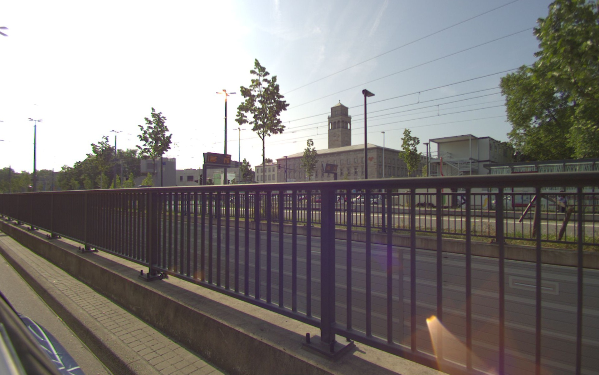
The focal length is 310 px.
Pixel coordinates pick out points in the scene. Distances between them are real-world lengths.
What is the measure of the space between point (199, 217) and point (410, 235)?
1130 centimetres

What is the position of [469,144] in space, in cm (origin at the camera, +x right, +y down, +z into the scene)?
(2058, -481, 3666)

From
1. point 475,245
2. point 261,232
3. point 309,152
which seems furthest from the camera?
point 309,152

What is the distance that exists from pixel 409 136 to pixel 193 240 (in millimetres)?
18444

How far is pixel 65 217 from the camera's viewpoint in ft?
19.8

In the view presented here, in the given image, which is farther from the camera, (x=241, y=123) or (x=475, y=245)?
(x=241, y=123)

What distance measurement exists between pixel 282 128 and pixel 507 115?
46231mm

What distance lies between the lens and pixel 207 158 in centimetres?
1786

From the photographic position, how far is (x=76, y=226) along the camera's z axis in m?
6.06

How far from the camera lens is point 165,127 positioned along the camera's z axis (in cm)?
1948

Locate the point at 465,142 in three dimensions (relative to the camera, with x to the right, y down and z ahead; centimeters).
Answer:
(2177, -544, 3977)

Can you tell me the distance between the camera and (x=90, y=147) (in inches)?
1006

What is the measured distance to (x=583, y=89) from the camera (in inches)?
248

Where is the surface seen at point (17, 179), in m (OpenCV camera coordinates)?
(-64.70, -1.59, 72.76)

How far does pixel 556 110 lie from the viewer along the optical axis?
4456 centimetres

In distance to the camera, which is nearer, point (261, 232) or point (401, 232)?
point (401, 232)

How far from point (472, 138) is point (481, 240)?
1483 inches

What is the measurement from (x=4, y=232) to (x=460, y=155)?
43.4 meters

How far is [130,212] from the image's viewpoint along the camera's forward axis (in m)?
3.85

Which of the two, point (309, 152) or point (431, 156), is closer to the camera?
point (309, 152)

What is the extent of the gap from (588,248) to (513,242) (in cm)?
107

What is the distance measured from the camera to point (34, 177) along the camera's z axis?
54.6 meters

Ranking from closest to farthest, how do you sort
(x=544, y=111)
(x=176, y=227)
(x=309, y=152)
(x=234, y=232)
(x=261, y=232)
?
(x=261, y=232), (x=234, y=232), (x=176, y=227), (x=309, y=152), (x=544, y=111)
